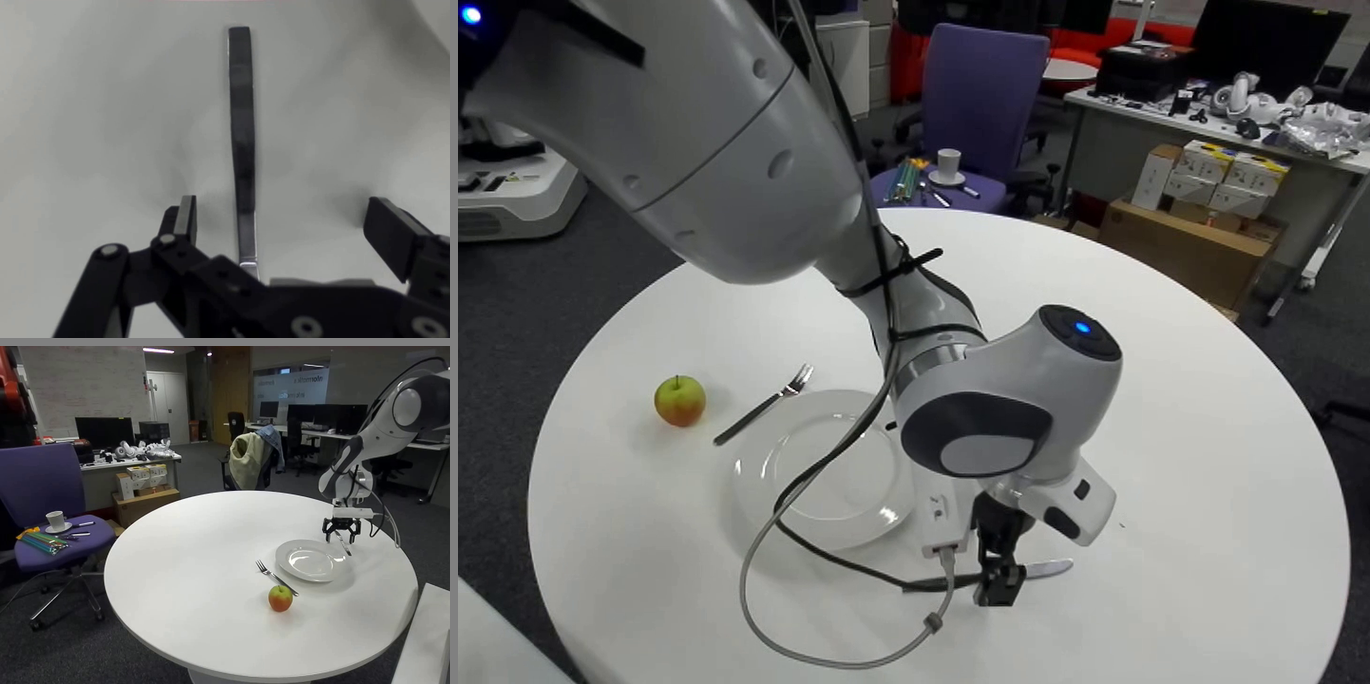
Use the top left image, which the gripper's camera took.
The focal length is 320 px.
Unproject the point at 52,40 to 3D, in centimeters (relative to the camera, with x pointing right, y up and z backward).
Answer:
(-7.9, 5.9, -14.5)

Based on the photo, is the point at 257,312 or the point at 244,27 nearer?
the point at 257,312

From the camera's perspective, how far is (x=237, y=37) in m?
0.143

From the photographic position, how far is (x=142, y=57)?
146mm

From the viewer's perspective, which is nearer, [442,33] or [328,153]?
[442,33]

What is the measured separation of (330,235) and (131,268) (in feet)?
0.332

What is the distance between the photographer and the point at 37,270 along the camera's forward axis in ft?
0.554

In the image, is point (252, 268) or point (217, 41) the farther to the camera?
point (252, 268)

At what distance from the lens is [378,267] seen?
0.167 metres

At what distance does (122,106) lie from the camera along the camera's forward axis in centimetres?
15.1

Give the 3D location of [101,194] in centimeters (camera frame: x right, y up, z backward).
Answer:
(-6.2, -1.3, -16.0)

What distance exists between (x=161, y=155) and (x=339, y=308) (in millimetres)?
105

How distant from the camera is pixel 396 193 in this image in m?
0.158

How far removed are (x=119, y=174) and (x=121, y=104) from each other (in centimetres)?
3.4

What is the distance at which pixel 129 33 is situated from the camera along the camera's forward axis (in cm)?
14.4

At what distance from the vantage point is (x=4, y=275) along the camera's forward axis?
17.0cm

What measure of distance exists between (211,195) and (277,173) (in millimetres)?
34

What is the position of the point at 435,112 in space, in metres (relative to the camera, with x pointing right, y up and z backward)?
(0.097, 0.026, -0.150)

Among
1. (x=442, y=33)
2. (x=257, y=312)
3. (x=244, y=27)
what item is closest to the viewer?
(x=257, y=312)

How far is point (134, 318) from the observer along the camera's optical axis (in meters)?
0.175

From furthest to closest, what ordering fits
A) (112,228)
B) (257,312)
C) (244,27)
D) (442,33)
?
(112,228), (244,27), (442,33), (257,312)

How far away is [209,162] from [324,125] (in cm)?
5.7

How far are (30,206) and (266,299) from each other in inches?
5.38
